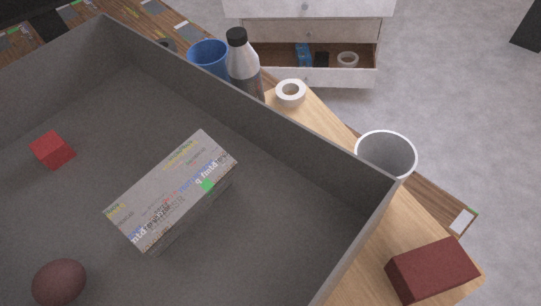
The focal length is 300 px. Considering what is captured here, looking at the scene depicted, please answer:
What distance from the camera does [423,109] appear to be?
154.3cm

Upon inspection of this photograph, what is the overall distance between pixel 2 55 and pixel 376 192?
3.018ft

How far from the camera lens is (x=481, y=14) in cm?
193.3

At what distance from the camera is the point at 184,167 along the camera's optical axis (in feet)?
1.186

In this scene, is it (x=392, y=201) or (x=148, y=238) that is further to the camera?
(x=392, y=201)

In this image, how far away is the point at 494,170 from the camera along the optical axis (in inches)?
51.66

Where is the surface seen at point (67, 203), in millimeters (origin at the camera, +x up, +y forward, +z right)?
(-80, 476, -319)

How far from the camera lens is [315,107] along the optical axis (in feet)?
1.786

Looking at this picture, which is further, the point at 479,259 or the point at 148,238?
the point at 479,259

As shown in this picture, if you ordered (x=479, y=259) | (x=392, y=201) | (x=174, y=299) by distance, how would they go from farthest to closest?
(x=479, y=259), (x=392, y=201), (x=174, y=299)

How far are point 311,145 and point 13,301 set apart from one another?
17.27 inches

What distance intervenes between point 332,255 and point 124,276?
0.275 meters

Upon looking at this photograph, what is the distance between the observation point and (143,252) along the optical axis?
0.321m

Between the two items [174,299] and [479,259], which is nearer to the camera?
[174,299]

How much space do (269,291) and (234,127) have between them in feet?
0.862

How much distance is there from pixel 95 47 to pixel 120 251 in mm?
405

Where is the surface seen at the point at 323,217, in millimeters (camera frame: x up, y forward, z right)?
(-90, 422, 74)

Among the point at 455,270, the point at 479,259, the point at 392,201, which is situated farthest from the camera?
the point at 479,259

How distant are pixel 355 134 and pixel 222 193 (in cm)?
23.6

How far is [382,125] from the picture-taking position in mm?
1508

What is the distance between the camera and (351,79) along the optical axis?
4.698 feet

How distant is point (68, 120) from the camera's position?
0.583 m

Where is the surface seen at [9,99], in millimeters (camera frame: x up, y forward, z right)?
(93, 527, -453)
